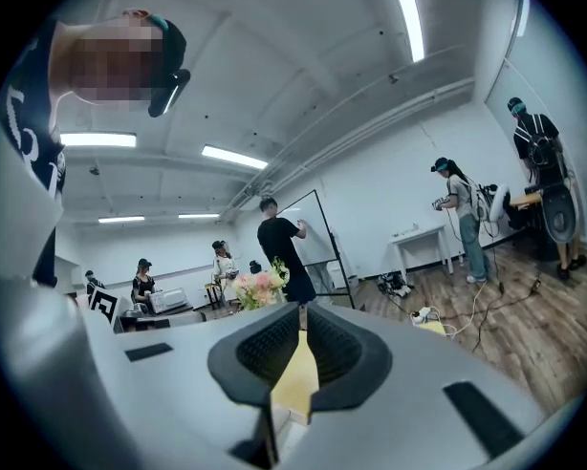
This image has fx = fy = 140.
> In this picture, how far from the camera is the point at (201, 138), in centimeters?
Approx. 238.3 cm.
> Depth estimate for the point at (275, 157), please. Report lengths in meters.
Approx. 2.749 m.
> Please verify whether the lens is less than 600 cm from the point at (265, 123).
Yes.
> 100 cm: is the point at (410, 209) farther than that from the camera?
Yes.
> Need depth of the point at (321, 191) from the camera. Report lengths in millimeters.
Approx. 3365 mm.
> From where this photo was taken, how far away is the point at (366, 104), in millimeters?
Approx. 2232 mm.
